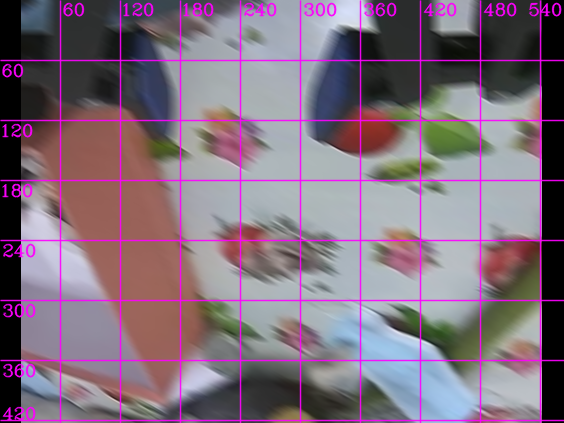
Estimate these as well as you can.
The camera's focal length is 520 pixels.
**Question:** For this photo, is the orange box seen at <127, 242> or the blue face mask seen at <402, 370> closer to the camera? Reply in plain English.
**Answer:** The nearer to the camera, of the orange box seen at <127, 242> and the blue face mask seen at <402, 370>, is the orange box.

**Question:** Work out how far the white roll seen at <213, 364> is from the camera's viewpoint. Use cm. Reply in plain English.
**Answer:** Along the camera's viewing axis, the white roll seen at <213, 364> is 60.5 centimetres out.

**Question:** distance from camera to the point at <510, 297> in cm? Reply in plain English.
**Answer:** Seen from the camera, the point at <510, 297> lies at a depth of 43.0 centimetres.

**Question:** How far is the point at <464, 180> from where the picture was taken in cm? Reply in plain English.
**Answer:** In camera coordinates, the point at <464, 180> has a depth of 39.4 centimetres.

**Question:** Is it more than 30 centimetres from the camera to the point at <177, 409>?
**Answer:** yes

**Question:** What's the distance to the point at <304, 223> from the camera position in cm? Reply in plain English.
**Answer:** In camera coordinates, the point at <304, 223> has a depth of 48.0 centimetres.

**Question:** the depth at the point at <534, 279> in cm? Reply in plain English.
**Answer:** The camera is separated from the point at <534, 279> by 40.4 centimetres.

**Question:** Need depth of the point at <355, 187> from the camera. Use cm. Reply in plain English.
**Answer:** Relative to the camera, the point at <355, 187> sits at a depth of 43.6 centimetres.

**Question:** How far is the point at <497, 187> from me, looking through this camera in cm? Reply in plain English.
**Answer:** The range from the camera to the point at <497, 187> is 38.6 centimetres.

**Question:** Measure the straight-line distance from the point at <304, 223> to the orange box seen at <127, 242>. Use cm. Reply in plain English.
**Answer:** The straight-line distance between the point at <304, 223> and the orange box seen at <127, 242> is 16.1 centimetres.

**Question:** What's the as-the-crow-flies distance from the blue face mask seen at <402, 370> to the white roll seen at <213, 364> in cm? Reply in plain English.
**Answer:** The distance separating the blue face mask seen at <402, 370> and the white roll seen at <213, 364> is roughly 22.3 centimetres.

